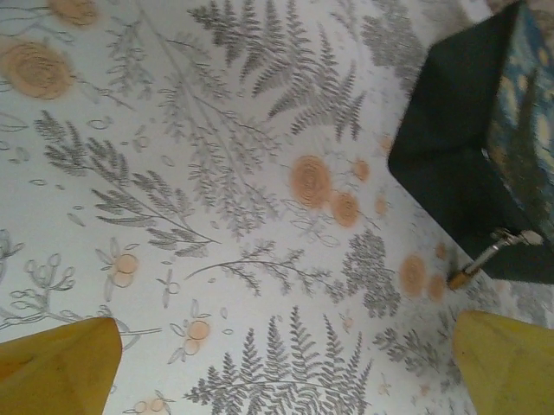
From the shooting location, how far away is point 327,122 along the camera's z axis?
0.885 ft

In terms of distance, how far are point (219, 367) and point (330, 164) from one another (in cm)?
16.6

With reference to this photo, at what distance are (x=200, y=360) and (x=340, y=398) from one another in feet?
0.413

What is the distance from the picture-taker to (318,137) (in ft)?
0.862

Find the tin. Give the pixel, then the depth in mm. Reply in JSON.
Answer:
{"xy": [450, 156], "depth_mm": 259}

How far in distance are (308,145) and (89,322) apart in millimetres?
201

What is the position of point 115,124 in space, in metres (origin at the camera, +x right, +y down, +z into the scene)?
(-0.089, -0.045, 0.181)

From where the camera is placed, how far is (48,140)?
0.163 m

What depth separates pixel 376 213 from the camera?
296mm

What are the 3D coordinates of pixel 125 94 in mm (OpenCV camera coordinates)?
(-85, -63, 184)

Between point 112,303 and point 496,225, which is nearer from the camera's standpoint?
point 112,303

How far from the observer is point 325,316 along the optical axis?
0.840 ft

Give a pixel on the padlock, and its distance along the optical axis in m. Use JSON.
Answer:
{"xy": [486, 258], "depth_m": 0.314}

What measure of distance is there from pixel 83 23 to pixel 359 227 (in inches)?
9.09

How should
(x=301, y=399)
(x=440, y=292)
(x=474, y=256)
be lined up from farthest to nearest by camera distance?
(x=474, y=256) > (x=440, y=292) > (x=301, y=399)

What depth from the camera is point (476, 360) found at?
8.4 cm

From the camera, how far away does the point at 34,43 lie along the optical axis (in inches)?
6.39

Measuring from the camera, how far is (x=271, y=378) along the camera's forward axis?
22.6 centimetres

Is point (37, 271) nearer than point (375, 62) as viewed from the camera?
Yes
